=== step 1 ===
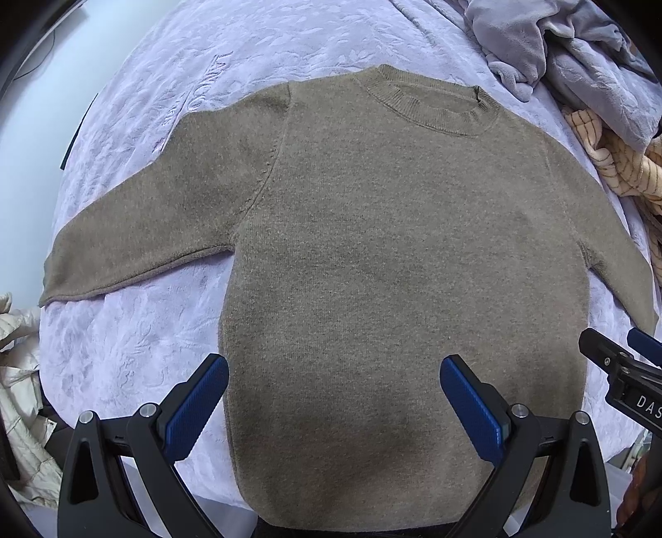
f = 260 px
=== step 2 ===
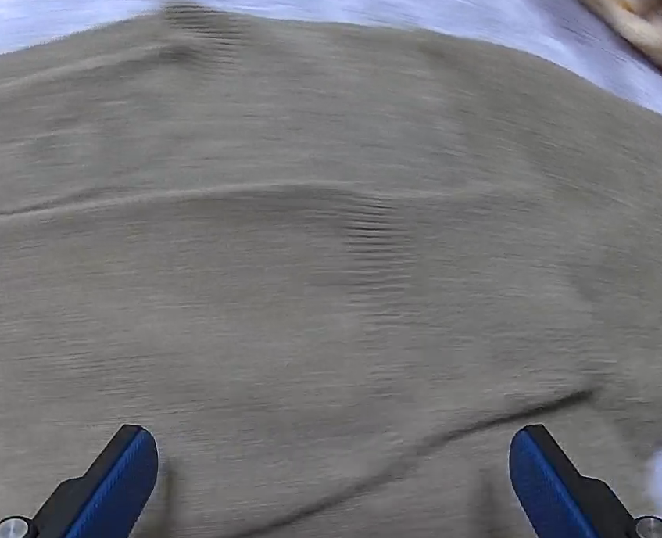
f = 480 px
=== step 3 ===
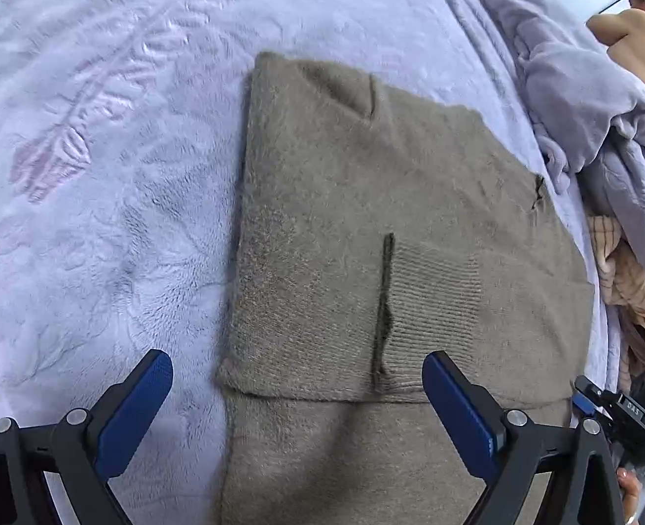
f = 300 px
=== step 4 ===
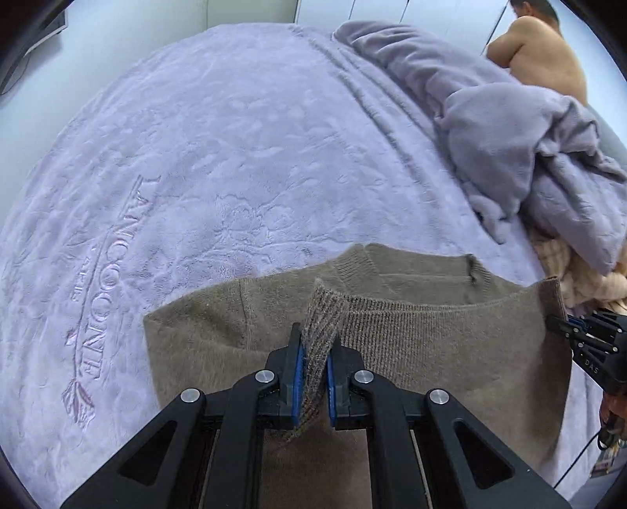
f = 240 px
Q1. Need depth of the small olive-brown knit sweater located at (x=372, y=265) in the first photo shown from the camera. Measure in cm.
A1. about 21.7 centimetres

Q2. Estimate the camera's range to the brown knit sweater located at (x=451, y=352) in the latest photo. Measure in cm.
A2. about 14.0 centimetres

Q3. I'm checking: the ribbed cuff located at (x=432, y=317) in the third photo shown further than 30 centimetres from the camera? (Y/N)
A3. N

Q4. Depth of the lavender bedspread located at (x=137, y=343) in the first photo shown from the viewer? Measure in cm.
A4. about 22.1 centimetres

